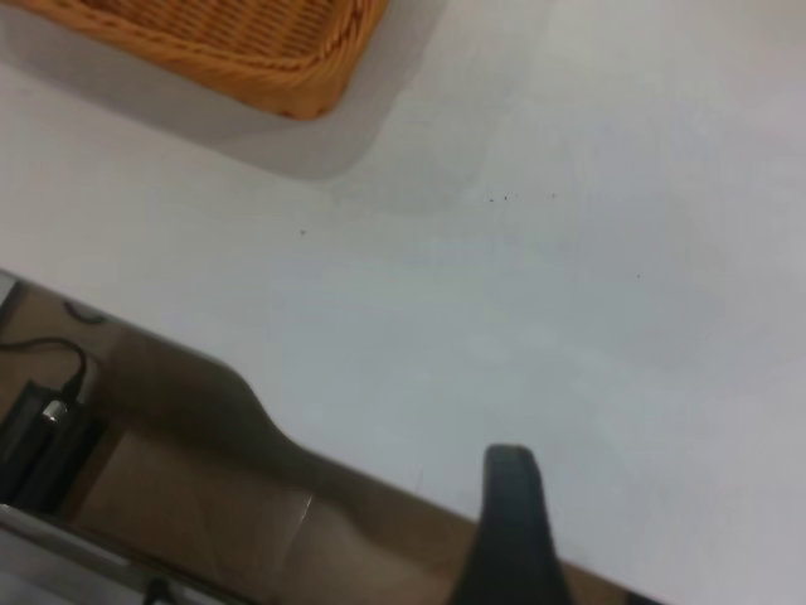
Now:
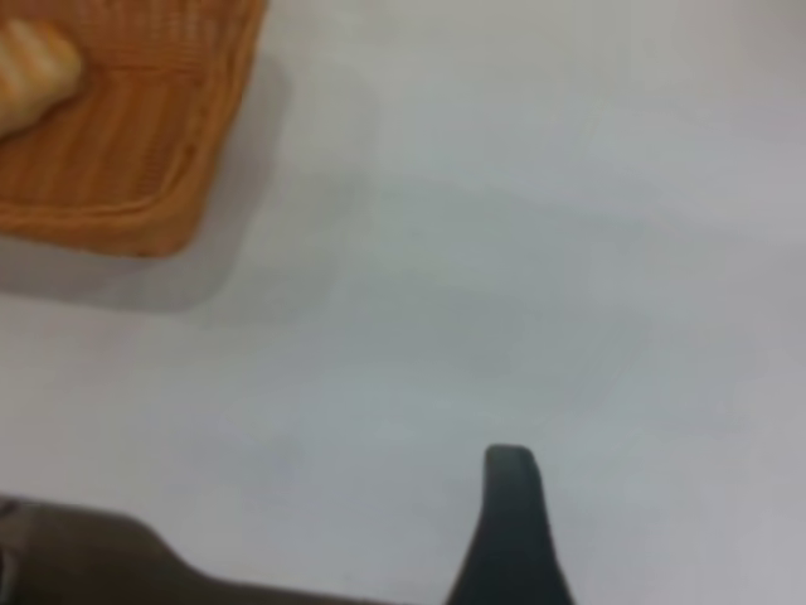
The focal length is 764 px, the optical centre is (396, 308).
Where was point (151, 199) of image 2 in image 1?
[309, 59]
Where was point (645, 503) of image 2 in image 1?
[739, 482]
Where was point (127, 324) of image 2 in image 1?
[256, 181]
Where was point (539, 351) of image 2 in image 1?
[667, 301]
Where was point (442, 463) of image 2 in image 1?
[538, 391]
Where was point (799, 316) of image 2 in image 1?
out of view
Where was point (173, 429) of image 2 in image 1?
[281, 295]
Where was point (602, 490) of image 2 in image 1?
[698, 459]
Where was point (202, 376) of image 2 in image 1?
[318, 249]
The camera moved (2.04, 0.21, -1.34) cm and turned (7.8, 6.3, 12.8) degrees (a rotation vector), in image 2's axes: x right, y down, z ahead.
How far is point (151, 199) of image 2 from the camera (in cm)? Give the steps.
Match in image 1: (309, 59)
Lens distortion: small
With the camera's turn undone = (309, 59) rotated by (-7.8, -6.3, -12.8) degrees = (186, 199)
Disparity in x = 186 - 151 = 35 px
Pixels from centre = 186 - 396 = -210 px
Depth = (focal length · move right - pixels from centre · move ahead) / disparity = (764 · 2.04 - (-210) · (-1.34)) / 35 = (1558.56 - 281.4) / 35 = 1277.16 / 35 = 36.5 cm
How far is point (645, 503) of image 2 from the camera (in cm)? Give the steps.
Match in image 1: (739, 482)
Lens distortion: small
With the camera's turn undone = (739, 482) rotated by (-7.8, -6.3, -12.8) degrees = (693, 512)
Disparity in x = 693 - 645 = 48 px
Pixels from centre = 693 - 396 = 297 px
Depth = (focal length · move right - pixels from centre · move ahead) / disparity = (764 · 2.04 - 297 · (-1.34)) / 48 = (1558.56 - (-397.98)) / 48 = 1956.54 / 48 = 40.8 cm
